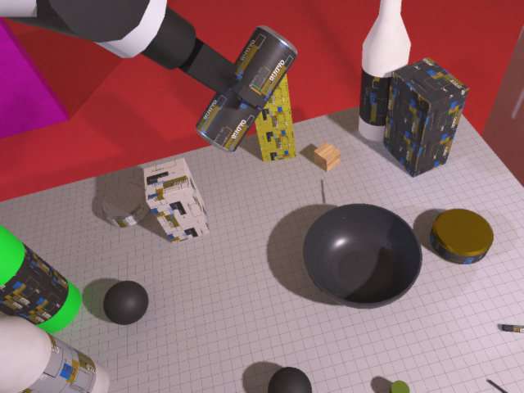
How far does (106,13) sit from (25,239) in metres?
0.644

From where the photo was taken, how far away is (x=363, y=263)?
0.631m

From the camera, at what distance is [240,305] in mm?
624

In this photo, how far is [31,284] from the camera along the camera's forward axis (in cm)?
56.2

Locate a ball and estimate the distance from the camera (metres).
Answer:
(125,302), 0.589 metres

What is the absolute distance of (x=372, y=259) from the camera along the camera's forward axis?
632 millimetres

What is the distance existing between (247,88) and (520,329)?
0.479m

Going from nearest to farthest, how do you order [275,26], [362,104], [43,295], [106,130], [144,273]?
[43,295], [144,273], [362,104], [106,130], [275,26]

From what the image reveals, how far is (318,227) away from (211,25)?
207.4cm

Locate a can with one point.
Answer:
(258, 74)

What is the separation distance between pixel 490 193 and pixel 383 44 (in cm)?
30.8

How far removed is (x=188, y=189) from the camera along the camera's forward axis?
0.616 m

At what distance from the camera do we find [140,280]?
0.678m

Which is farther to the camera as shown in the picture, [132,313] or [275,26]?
[275,26]

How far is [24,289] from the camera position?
1.816 feet

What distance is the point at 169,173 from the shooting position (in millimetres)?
638

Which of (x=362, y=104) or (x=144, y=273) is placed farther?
(x=362, y=104)

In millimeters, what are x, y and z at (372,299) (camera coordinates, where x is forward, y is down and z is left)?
(585, 150, -161)

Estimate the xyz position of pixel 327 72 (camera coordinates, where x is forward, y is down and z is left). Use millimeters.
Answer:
(1939, -599, -314)
